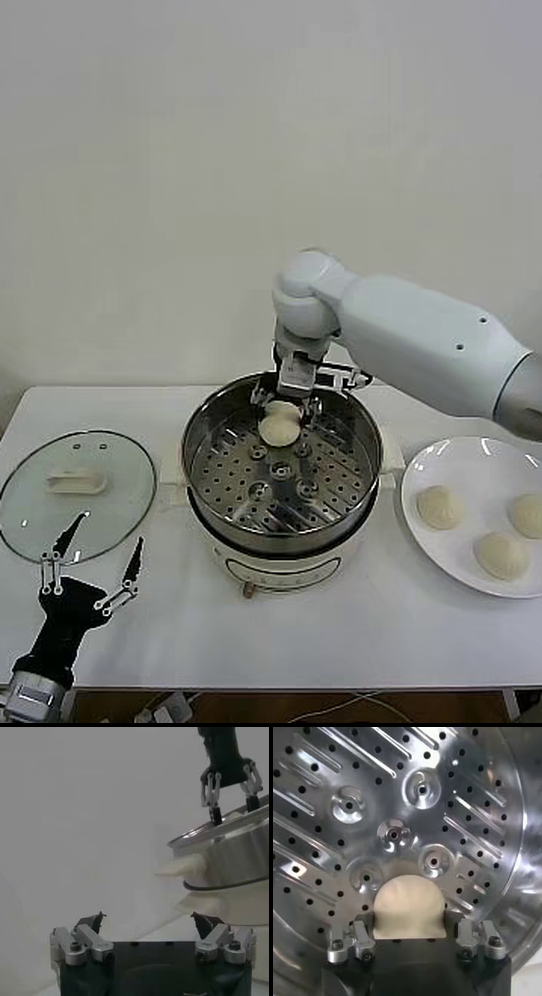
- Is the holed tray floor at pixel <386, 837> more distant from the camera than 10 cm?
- yes
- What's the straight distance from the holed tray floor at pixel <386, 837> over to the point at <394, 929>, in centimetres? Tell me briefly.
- Straight line: 9.0 cm.
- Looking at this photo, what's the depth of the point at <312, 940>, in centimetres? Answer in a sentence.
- The depth is 24.4 cm.
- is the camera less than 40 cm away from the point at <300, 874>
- yes
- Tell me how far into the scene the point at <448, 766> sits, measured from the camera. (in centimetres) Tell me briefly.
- Roughly 23.7 cm from the viewpoint.
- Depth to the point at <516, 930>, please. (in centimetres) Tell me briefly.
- Depth: 23.4 cm.
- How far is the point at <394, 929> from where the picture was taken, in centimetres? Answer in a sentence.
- It's roughly 22.6 cm from the lens.
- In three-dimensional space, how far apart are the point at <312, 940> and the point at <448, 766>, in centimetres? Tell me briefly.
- Around 22.1 cm, point to point.
